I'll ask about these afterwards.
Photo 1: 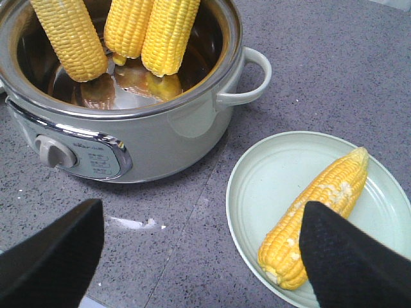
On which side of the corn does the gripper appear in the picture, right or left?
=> right
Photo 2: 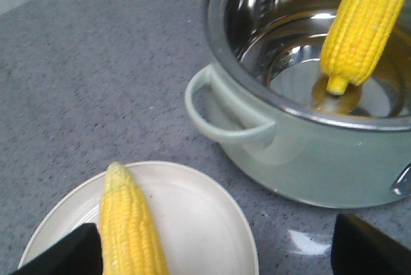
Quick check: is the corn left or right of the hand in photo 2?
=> right
